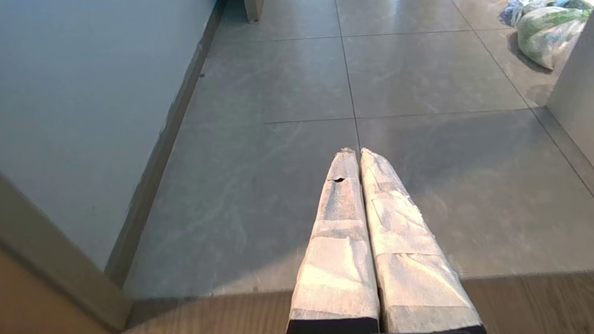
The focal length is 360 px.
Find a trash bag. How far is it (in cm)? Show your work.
Position in the image: (551, 25)
Edge pixels: (532, 60), (560, 7)
Apparent span = √((560 - 532)² + (60 - 7)²) = 60 px
Physical span ≈ 24.7 cm
Distance from the camera = focal length × physical span / apparent span = 360 × 24.7 / 60 = 148.2 cm
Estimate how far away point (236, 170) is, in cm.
108.5
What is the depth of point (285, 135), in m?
1.19
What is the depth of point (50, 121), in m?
0.65
